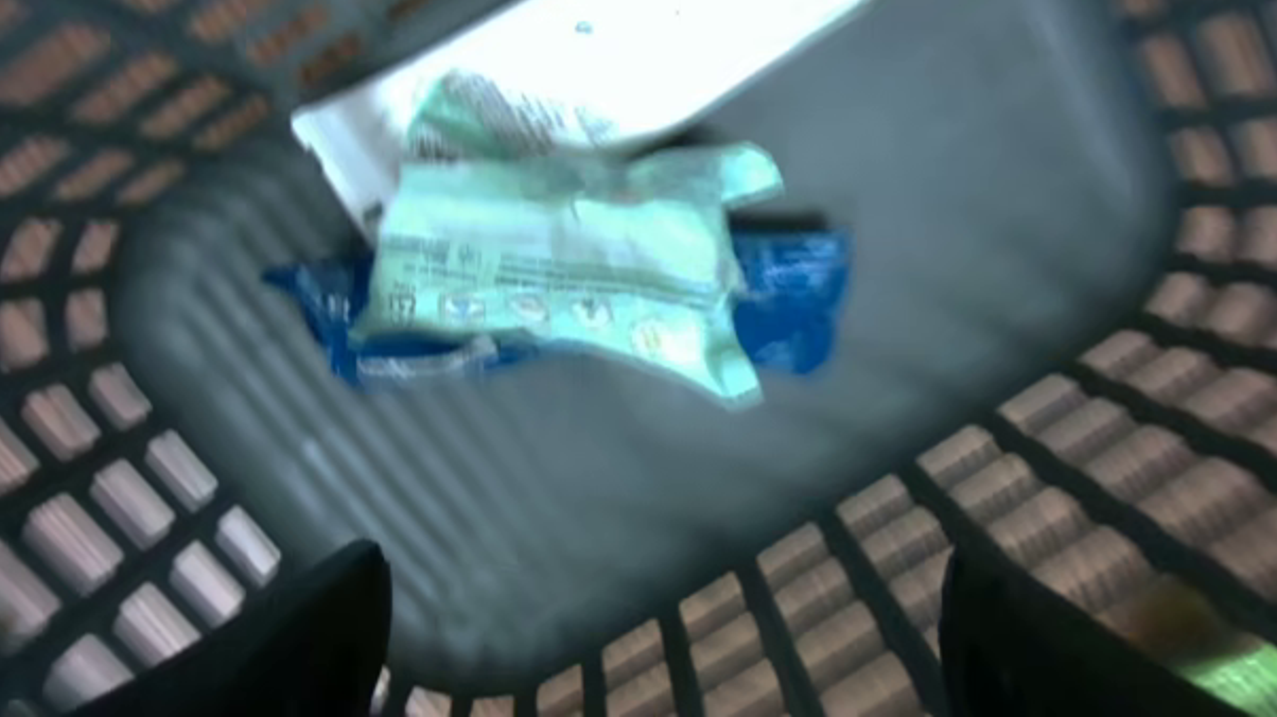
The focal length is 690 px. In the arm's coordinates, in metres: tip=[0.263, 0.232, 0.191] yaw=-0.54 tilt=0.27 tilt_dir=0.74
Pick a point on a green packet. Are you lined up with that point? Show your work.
Green packet: pixel (556, 249)
Spot straight below the gripper: (617, 339)
Error right in the image ≈ -0.017 m
Error up in the image ≈ 0.039 m
Image right, in the arm's axes = (cos(yaw), sin(yaw)) = (cos(-0.54), sin(-0.54)) = (0.858, -0.514)
Image up, in the arm's axes = (-sin(yaw), cos(yaw)) = (0.514, 0.858)
Move = error right × image right + error up × image up = -0.017 × (0.858, -0.514) + 0.039 × (0.514, 0.858) = (0.005, 0.042) m
New position = tip + move = (0.263, 0.232) + (0.005, 0.042) = (0.268, 0.274) m
Distance to move = √(0.005² + 0.042²) = 0.042 m
Lined up (within 0.02 m)? 0.042 ≥ 0.02, so no
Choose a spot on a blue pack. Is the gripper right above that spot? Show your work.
Blue pack: pixel (792, 264)
Spot straight below the gripper: (617, 339)
Error right in the image ≈ 0.058 m
Error up in the image ≈ 0.031 m
Image right, in the arm's axes = (cos(yaw), sin(yaw)) = (cos(-0.54), sin(-0.54)) = (0.858, -0.514)
Image up, in the arm's axes = (-sin(yaw), cos(yaw)) = (0.514, 0.858)
Move = error right × image right + error up × image up = 0.058 × (0.858, -0.514) + 0.031 × (0.514, 0.858) = (0.066, -0.003) m
New position = tip + move = (0.263, 0.232) + (0.066, -0.003) = (0.329, 0.229) m
Distance to move = √(0.066² + (-0.003)²) = 0.066 m
Lined up (within 0.02 m)? 0.066 ≥ 0.02, so no
